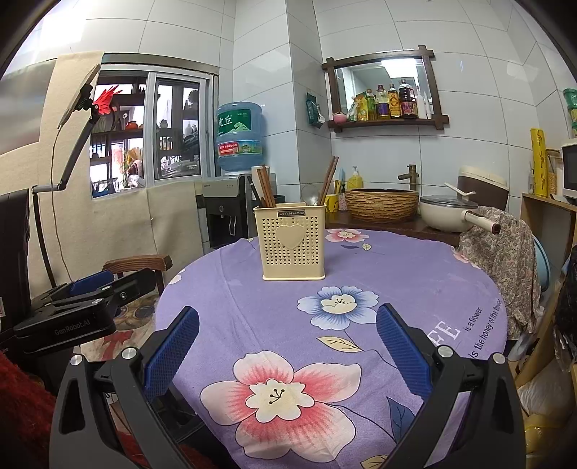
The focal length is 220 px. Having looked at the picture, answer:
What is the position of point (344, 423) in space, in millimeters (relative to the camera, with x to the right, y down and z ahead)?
(51, 164, 147)

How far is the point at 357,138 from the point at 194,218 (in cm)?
111.4

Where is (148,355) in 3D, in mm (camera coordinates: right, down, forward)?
(-55, 45, 67)

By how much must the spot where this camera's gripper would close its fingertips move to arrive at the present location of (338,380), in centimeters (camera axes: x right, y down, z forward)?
(5.3, 11.2, 7.4)

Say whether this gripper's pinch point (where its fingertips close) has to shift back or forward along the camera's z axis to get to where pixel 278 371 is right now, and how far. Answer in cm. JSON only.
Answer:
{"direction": "forward", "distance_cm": 9.7}

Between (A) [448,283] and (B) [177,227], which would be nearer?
(A) [448,283]

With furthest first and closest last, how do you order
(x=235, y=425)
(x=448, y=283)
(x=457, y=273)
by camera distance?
(x=457, y=273)
(x=448, y=283)
(x=235, y=425)

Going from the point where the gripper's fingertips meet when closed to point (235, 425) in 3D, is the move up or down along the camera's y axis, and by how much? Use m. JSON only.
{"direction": "down", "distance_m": 0.138}

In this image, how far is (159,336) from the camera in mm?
79

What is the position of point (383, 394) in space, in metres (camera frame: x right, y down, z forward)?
(0.096, 0.153, 0.170)

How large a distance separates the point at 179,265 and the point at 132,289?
1.151m

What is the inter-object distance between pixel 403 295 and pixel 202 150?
51.09 inches

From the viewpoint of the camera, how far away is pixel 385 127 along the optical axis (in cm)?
112.6

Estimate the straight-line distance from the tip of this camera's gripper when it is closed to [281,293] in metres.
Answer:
0.287

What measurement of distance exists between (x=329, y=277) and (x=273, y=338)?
213mm

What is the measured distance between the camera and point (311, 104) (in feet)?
3.556

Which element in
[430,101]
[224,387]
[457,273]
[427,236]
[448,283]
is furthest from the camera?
[430,101]

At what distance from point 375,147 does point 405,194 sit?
51.3 centimetres

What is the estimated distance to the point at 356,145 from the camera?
1.275 metres

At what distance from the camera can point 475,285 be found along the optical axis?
12.80 inches

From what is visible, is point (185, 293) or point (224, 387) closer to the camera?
point (224, 387)

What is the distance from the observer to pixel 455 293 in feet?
1.037

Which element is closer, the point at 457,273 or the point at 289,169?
the point at 457,273

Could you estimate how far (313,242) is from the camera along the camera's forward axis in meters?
0.436

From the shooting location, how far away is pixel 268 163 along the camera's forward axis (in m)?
1.224

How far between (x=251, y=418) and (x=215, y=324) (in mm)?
179

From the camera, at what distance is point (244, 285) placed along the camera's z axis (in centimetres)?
45.1
